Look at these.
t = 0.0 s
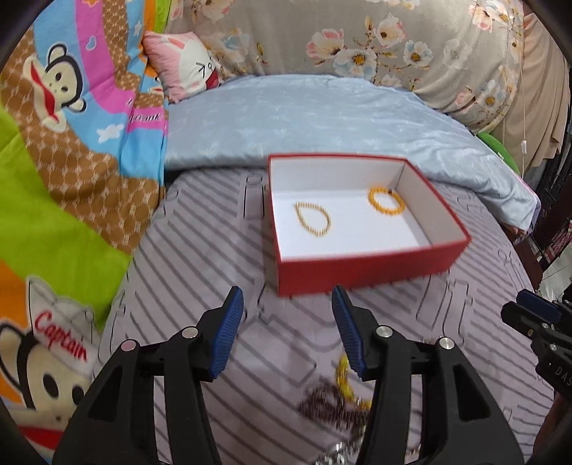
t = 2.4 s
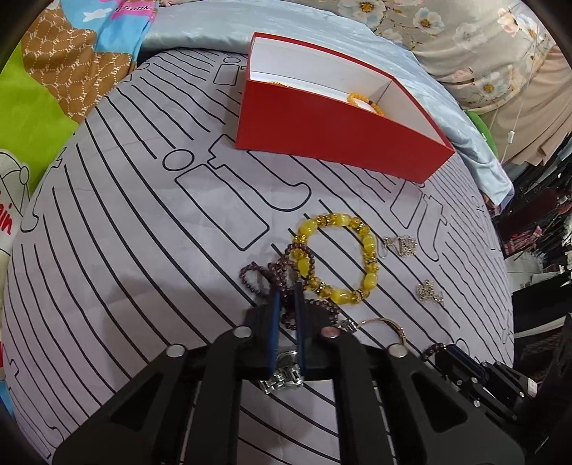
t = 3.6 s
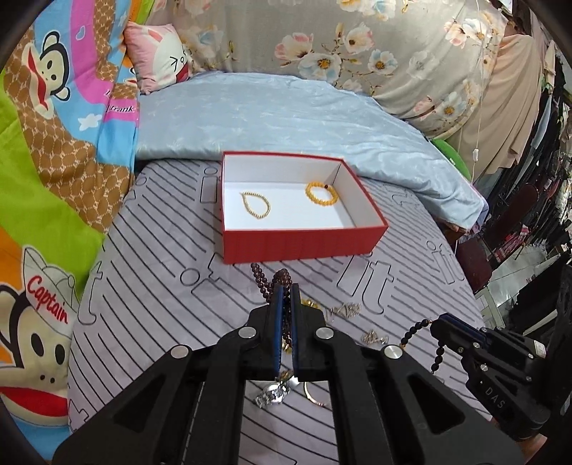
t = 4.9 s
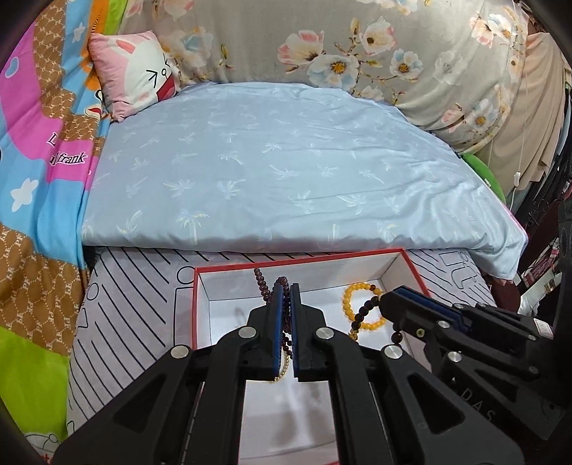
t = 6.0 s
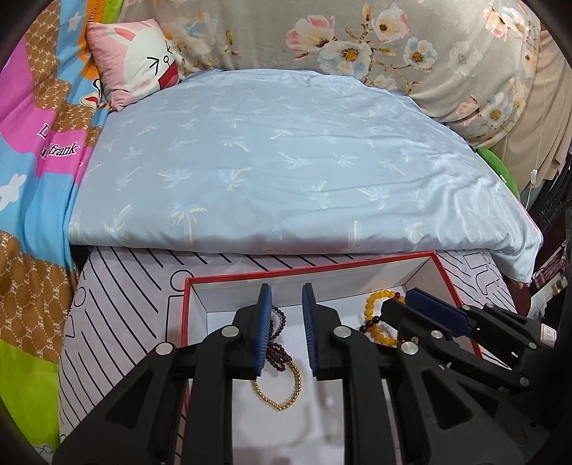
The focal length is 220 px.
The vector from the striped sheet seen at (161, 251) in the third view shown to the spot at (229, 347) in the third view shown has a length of 24.9 cm.
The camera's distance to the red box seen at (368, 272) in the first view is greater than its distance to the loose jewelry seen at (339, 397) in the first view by 4.8 cm.
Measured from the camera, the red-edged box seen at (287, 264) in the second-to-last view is 20.6 cm away.
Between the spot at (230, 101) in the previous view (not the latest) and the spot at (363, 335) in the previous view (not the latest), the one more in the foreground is the spot at (363, 335) in the previous view (not the latest).
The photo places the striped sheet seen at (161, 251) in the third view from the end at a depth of 26.7 cm.
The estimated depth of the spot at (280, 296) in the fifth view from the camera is 18.5 cm.
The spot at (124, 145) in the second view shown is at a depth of 14.4 cm.
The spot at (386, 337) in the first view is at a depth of 6.9 cm.
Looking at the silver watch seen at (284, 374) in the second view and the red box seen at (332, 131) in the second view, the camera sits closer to the silver watch.
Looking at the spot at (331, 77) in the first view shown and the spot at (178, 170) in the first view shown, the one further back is the spot at (331, 77) in the first view shown.
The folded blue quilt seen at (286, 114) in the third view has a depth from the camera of 60.4 cm.
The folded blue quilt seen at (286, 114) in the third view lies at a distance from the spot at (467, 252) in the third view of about 98.2 cm.
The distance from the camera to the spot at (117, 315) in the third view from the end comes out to 19.2 cm.
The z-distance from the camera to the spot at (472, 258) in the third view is 74.0 cm.
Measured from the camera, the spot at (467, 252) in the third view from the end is 77.4 cm away.
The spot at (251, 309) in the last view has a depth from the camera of 9.8 cm.
